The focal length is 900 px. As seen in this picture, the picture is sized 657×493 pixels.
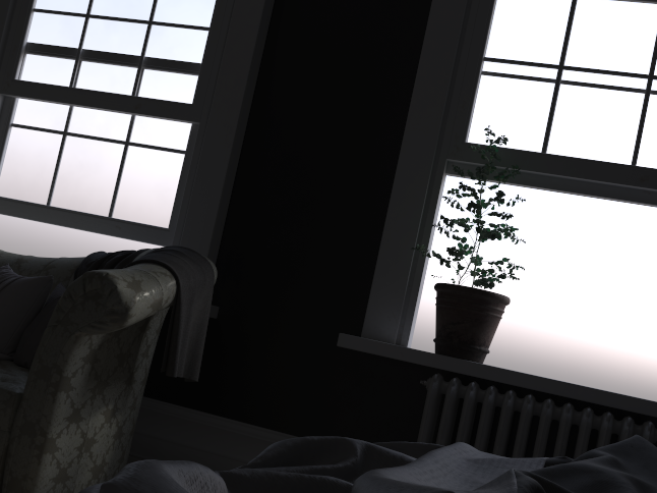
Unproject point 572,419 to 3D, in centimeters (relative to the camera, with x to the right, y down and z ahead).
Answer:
(110, 78, 412)

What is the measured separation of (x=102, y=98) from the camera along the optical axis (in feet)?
17.3

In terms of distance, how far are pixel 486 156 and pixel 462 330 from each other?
0.92m

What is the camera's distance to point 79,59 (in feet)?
17.6

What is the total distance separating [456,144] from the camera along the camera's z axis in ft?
15.4

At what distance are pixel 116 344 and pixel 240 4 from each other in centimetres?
231

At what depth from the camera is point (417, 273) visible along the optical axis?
15.2 feet

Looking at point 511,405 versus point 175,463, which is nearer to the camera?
point 175,463

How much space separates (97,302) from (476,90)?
2.36 metres

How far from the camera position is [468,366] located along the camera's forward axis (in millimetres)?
4314

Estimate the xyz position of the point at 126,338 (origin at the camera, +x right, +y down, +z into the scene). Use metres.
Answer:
(-0.84, 0.38, 3.70)

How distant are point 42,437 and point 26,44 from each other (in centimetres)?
303

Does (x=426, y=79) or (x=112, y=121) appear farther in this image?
(x=112, y=121)

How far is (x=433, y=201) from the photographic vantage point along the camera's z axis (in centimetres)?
467

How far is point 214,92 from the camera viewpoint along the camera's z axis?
5.10 meters

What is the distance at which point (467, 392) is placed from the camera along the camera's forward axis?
13.9 ft

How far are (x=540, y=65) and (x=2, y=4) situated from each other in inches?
128

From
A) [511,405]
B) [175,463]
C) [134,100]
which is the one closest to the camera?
[175,463]

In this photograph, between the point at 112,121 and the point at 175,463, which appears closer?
the point at 175,463

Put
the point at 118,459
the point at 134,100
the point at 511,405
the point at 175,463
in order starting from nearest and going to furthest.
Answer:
the point at 175,463 < the point at 118,459 < the point at 511,405 < the point at 134,100

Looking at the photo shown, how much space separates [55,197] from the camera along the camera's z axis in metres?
5.34

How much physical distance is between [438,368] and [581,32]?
6.03ft

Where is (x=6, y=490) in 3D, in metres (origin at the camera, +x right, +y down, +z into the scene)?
(-1.21, 0.92, 3.32)
